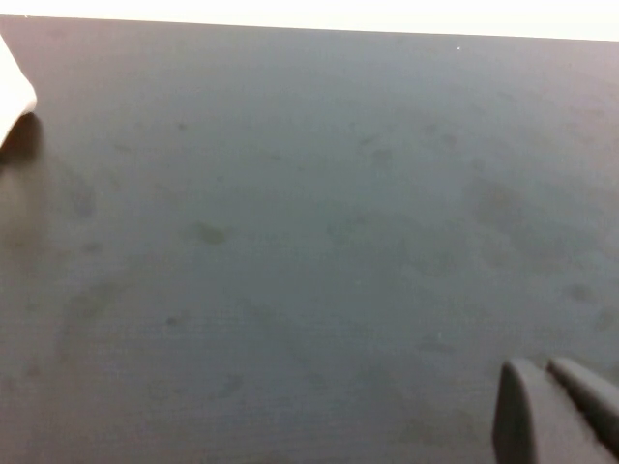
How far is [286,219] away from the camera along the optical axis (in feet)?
1.17

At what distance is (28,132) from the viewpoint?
1.292ft

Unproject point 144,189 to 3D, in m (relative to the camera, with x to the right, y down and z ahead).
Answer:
(-0.101, -0.034, 0.363)

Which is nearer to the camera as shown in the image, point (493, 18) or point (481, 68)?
point (481, 68)

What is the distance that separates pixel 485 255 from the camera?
348 millimetres

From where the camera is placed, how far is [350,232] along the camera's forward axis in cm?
35.4

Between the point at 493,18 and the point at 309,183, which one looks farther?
the point at 493,18

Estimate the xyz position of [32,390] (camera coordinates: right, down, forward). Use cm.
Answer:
(-12.0, 6.3, 25.7)

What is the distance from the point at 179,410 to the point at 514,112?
0.37m

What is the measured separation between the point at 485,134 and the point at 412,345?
22.2cm

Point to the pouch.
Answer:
[12, 97]

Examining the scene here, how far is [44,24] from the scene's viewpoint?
515mm

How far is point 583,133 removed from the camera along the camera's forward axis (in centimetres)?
46.8

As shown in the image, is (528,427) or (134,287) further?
(134,287)

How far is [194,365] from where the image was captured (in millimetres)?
275

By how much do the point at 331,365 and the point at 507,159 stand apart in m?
0.23

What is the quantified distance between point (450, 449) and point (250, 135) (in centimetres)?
25.5

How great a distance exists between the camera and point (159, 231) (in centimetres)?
33.7
